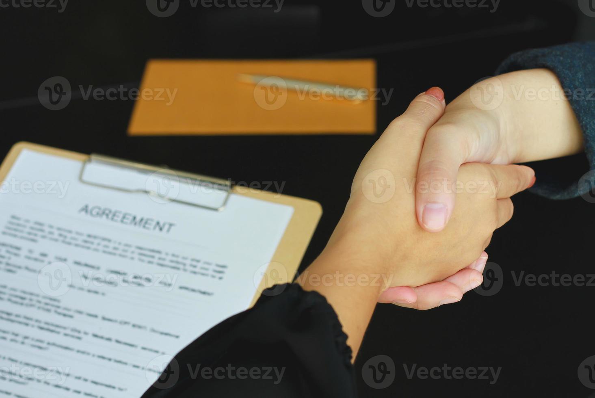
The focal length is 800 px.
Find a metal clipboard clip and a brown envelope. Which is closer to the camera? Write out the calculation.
Metal clipboard clip: at (156, 182), depth ≈ 63.4 cm
Brown envelope: at (251, 102), depth ≈ 70.0 cm
Depths: 63.4 < 70.0
Answer: metal clipboard clip
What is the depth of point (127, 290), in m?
0.574
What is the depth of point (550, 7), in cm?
77.0
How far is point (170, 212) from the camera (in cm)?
61.3
